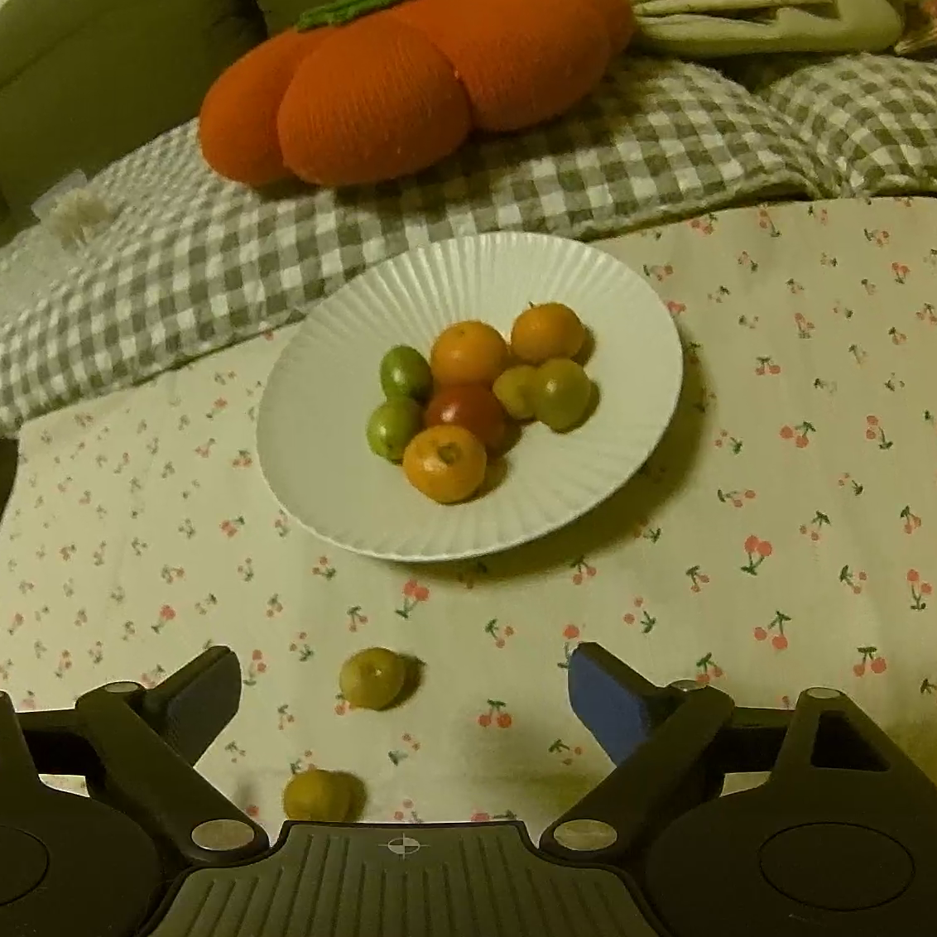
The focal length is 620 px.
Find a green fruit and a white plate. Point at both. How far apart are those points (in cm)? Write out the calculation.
Green fruit: pixel (393, 421), depth ≈ 29.1 cm
White plate: pixel (324, 473), depth ≈ 29.6 cm
Offset across the image ≈ 4.2 cm
Depth offset = 29.6 - 29.1 = 0.5 cm
Straight-line distance = √(offset across the image² + depth offset²) = √(4.2² + 0.5²) = 4.2 cm
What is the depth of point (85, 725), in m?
0.077
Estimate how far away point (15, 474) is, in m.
0.594
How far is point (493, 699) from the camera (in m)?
0.240
